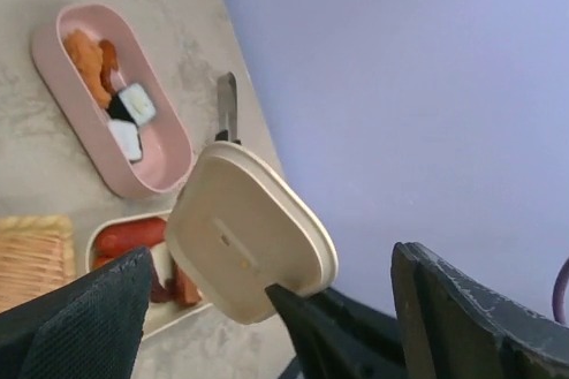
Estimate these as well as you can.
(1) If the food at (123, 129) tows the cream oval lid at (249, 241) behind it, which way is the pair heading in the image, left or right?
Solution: left
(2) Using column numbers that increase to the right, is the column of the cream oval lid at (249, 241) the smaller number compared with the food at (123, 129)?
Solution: no
